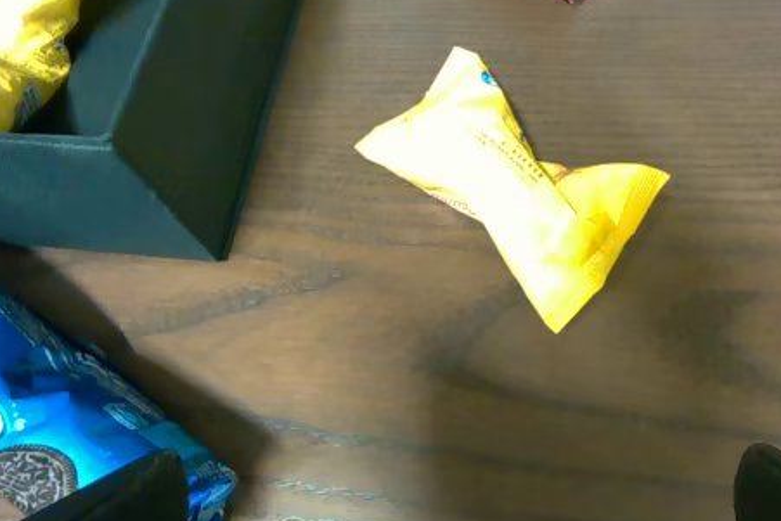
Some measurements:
left or right to line up w/ the blue Oreo packet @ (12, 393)? Answer: Left, I think.
left or right to line up w/ the yellow wrapper @ (558, 215)? Answer: Right, I think.
Advance the TCP 4cm along its approach direction: would it remain short of the yellow wrapper @ (558, 215)? Answer: yes
How far into the scene is the blue Oreo packet, counting from the camera, in cm? Answer: Roughly 16.7cm.
Does the hand have to go higher or lower in its camera image to point at the yellow wrapper @ (558, 215)? Answer: Shift up, then it points at the yellow wrapper @ (558, 215).
